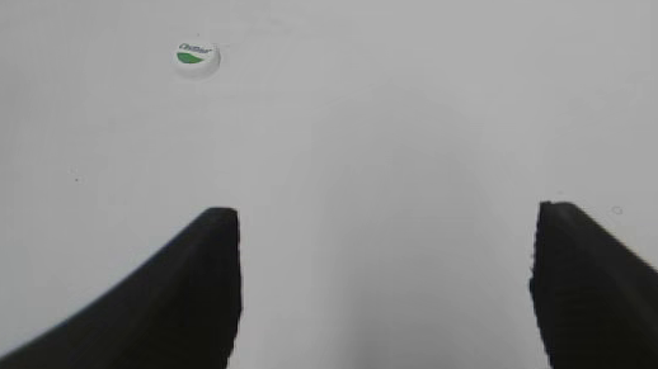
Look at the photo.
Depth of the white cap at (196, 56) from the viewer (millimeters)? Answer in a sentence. The white cap at (196, 56) appears at a camera distance of 443 mm.
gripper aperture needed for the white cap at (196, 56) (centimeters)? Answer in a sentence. The width of the white cap at (196, 56) is 3.0 cm.
